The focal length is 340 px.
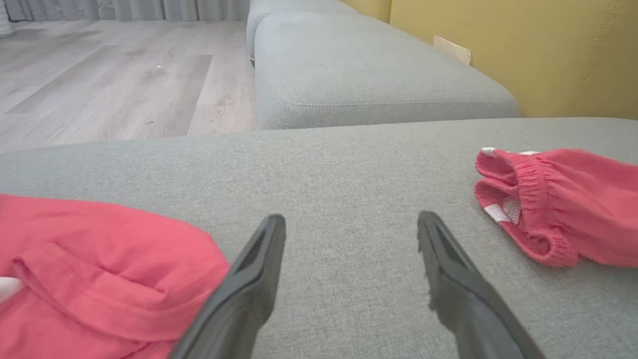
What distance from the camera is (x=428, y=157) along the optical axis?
364 millimetres

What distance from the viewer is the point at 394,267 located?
0.760ft

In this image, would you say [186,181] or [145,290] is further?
[186,181]

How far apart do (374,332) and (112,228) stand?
0.187 meters

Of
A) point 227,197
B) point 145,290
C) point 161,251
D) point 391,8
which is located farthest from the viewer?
point 391,8

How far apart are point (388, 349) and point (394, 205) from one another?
0.128 m

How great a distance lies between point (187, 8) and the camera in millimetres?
3311

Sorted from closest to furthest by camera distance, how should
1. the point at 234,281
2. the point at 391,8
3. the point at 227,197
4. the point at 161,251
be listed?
1. the point at 234,281
2. the point at 161,251
3. the point at 227,197
4. the point at 391,8

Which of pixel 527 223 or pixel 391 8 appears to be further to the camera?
pixel 391 8

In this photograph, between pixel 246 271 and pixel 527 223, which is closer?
pixel 246 271

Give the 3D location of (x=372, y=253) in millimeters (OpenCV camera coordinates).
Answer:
(39, 53, 243)

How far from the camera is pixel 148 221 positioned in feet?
0.804

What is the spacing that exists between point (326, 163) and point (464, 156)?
15.2 cm

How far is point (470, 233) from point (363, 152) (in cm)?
15.5

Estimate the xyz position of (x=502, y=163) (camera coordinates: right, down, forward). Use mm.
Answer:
(146, -13, 260)

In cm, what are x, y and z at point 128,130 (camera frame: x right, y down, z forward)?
(-68.1, -17.6, 129.0)

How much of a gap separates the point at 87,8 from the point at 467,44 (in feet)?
11.524

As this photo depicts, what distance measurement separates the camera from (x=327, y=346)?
18.8 cm

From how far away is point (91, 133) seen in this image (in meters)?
1.265

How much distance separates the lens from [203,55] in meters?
2.240

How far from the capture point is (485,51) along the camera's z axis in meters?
0.893

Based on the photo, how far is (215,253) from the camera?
0.196 m

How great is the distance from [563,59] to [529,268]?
632 millimetres
